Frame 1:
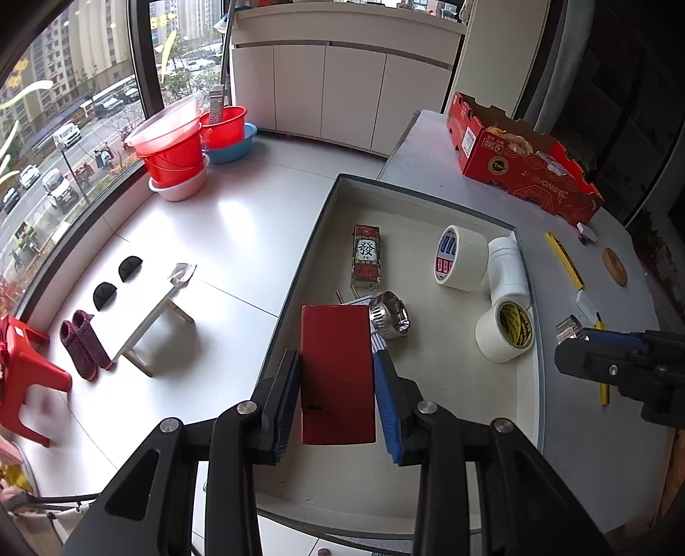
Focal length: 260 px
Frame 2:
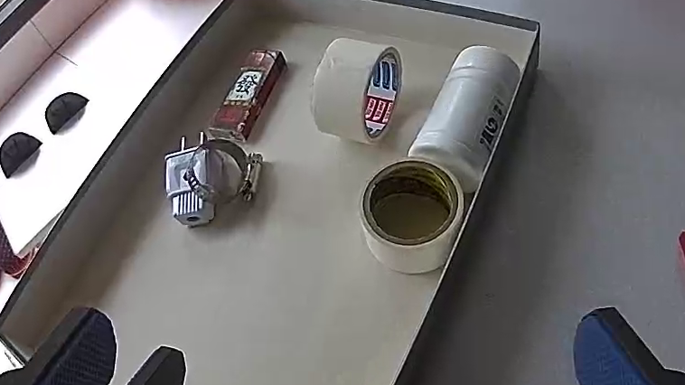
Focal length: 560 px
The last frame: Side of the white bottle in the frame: right.
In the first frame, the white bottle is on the right.
